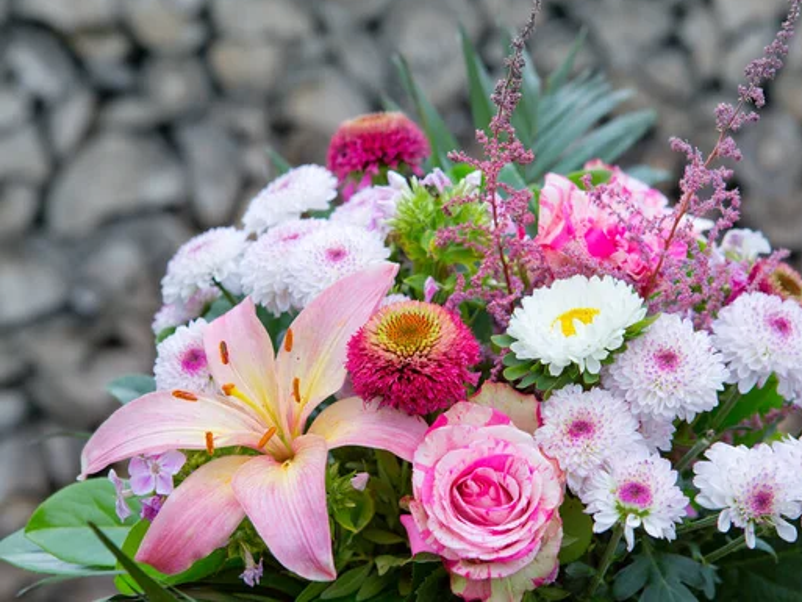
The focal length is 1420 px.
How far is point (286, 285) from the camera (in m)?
0.63
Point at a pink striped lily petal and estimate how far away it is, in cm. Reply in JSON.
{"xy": [169, 427], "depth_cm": 56.7}
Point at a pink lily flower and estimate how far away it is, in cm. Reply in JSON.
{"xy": [264, 430], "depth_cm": 58.7}
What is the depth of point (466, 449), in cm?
55.1
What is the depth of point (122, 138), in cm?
160.2
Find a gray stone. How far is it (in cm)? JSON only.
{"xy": [114, 183], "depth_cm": 158.5}
